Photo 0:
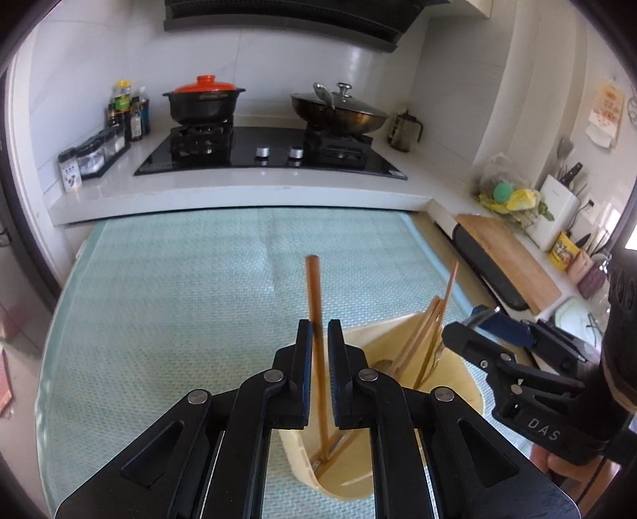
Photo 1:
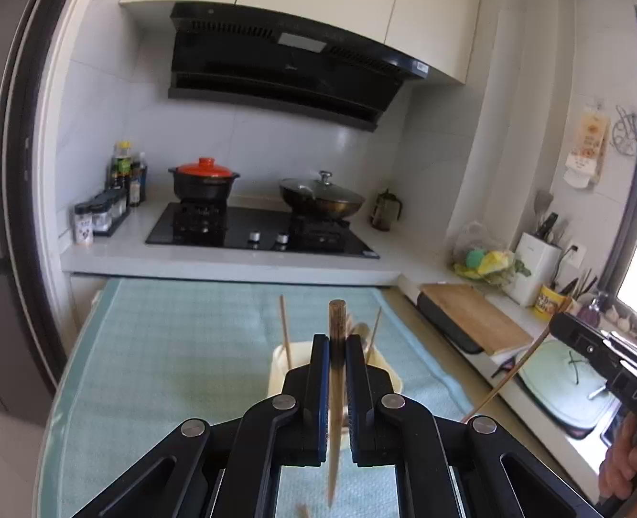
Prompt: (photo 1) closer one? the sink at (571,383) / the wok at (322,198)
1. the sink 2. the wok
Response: 1.

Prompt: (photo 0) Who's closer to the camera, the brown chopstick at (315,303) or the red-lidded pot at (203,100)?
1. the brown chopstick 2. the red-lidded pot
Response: 1.

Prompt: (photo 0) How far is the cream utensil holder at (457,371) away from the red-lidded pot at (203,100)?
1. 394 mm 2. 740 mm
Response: 2.

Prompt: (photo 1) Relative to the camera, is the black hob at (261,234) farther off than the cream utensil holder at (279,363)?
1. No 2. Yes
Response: 2.

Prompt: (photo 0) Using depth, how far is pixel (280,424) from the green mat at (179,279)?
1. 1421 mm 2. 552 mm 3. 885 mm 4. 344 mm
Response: 4.

